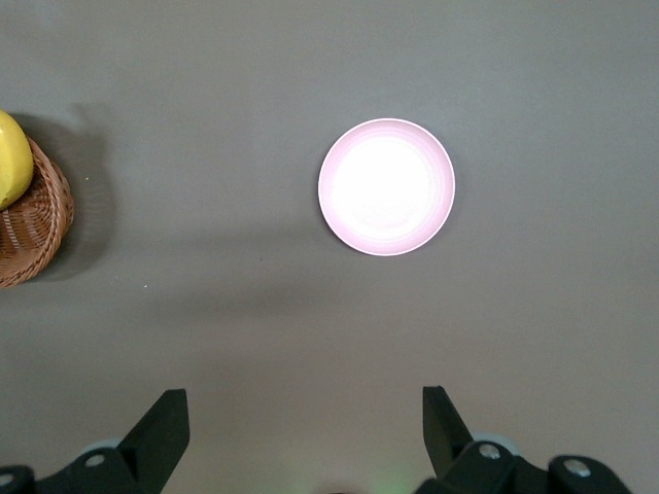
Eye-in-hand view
1. So the gripper opens to 10 inches. Is the pink plate at (387, 179) narrow enough for it? Answer yes or no.
Yes
2. Find the banana in the image. Is the pink plate at (387, 179) to the right or left of it?
Right
